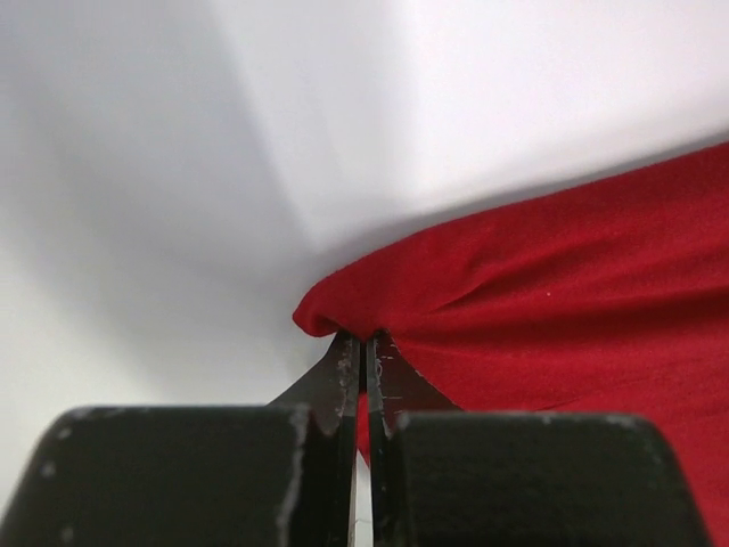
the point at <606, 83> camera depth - 4.2 inches.
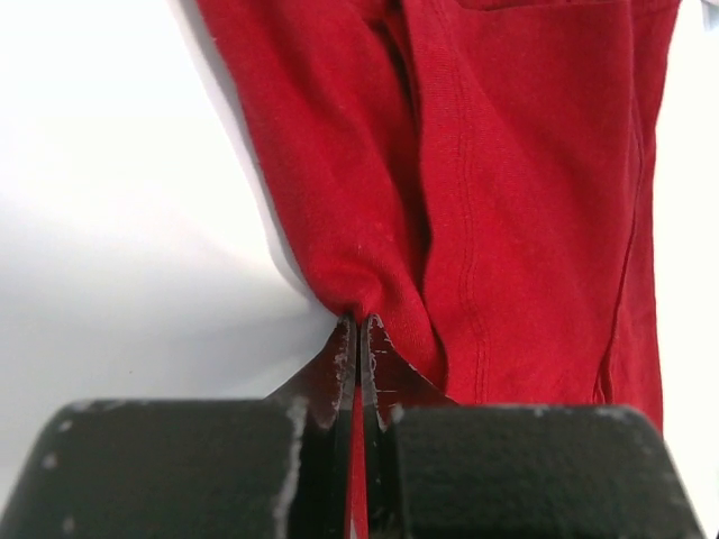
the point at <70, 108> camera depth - 3.8 inches.
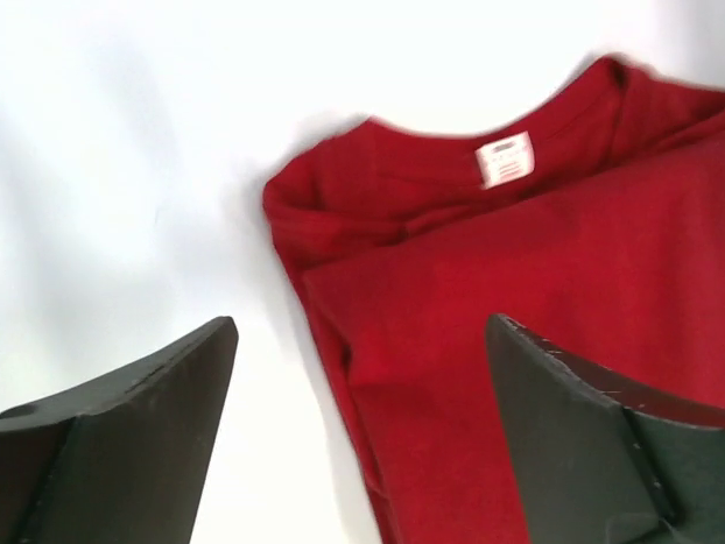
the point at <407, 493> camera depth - 8.1 inches.
